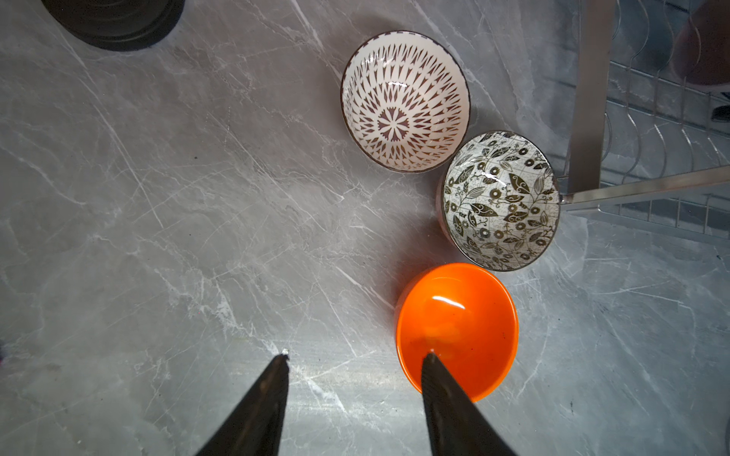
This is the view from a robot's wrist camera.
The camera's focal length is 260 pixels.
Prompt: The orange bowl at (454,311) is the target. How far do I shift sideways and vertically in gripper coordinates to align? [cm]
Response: In gripper coordinates, pointing the fingers straight at the orange bowl at (454,311) calls for a shift of 10 cm to the right and 10 cm down.

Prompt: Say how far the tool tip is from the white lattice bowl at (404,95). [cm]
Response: The white lattice bowl at (404,95) is 24 cm away.

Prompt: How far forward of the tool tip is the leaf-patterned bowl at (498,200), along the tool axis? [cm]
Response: The leaf-patterned bowl at (498,200) is 19 cm ahead.

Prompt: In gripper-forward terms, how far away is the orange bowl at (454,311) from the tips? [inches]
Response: Still 5 in.

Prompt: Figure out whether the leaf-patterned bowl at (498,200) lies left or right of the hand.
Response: My answer: right.

